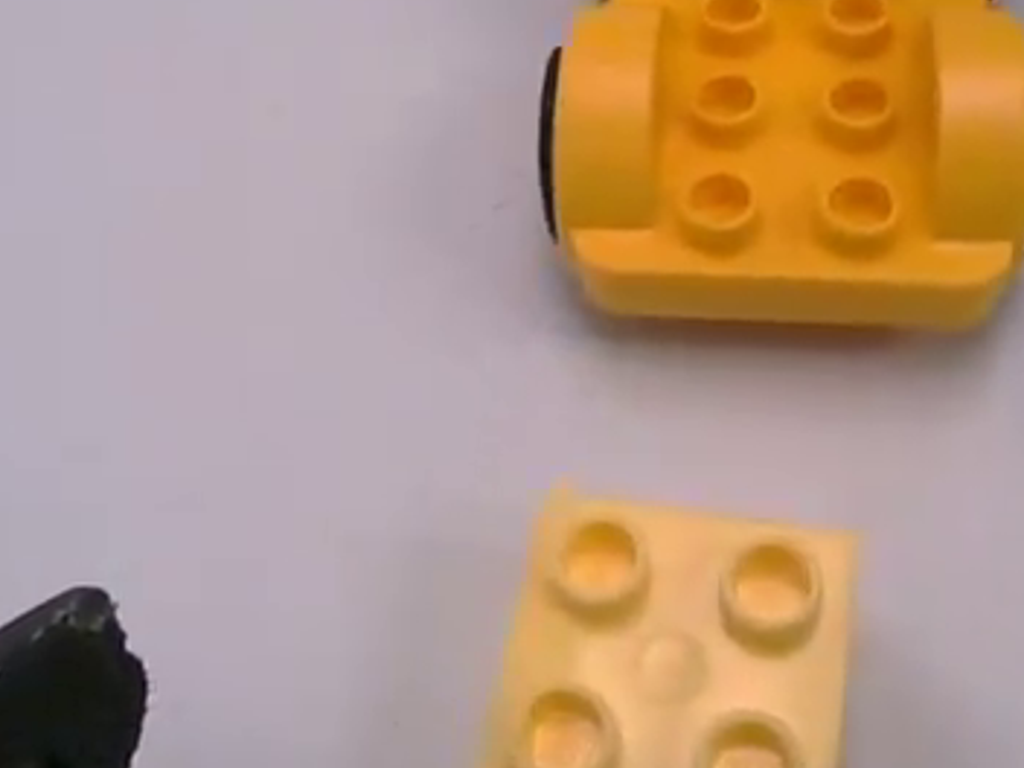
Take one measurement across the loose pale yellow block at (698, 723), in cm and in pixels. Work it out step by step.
Actual size ≈ 3.2 cm
Edge pixels: (494, 710), (842, 733)
Size in pixels = √((842 − 494)² + (733 − 710)²) = 349 px
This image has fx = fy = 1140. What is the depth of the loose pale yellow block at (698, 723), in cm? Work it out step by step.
Depth = focal length × actual size / size in pixels = 1140 × 3.2 / 349 = 10.5 cm
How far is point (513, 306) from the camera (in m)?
0.155
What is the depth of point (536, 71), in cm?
18.0
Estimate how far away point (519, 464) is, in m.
0.141
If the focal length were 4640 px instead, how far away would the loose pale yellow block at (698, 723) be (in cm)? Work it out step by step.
Depth = focal length × actual size / size in pixels = 4640 × 3.2 / 349 = 42.5 cm
